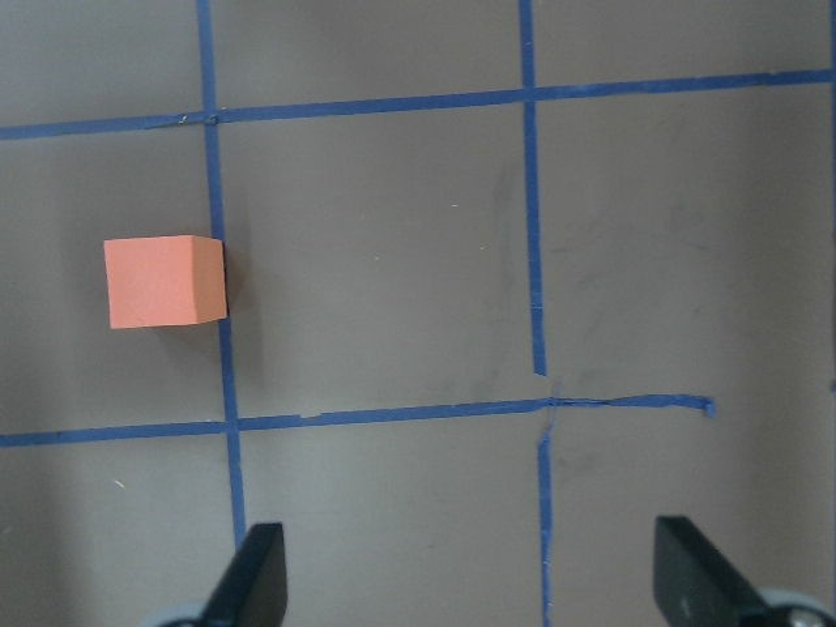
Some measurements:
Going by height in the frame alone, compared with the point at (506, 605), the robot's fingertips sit higher.
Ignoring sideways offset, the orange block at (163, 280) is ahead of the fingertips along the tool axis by 10.0 inches.
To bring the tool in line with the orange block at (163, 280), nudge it left.
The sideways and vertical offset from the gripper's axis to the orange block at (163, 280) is 7.4 inches left and 2.2 inches up.
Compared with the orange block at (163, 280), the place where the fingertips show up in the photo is lower.
